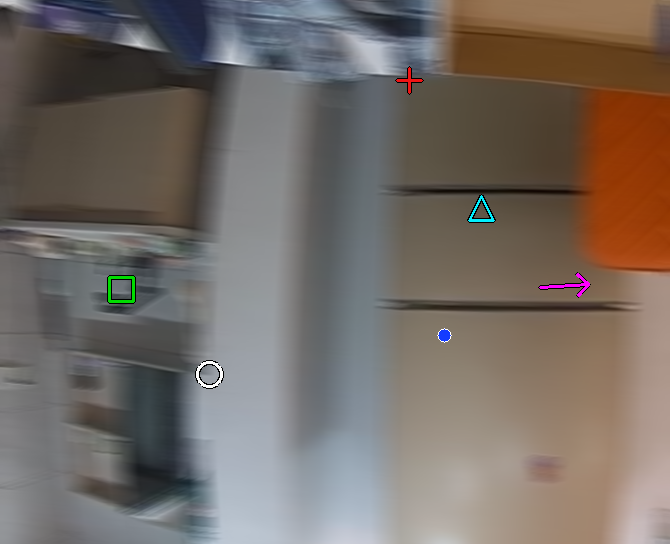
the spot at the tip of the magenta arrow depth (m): 1.02
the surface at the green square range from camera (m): 1.88
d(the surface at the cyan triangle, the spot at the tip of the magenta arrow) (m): 0.28
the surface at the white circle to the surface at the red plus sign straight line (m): 0.86
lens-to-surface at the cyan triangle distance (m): 1.09
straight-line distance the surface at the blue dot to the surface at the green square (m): 1.28
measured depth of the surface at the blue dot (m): 1.10
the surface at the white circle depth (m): 1.33
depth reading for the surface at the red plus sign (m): 1.15
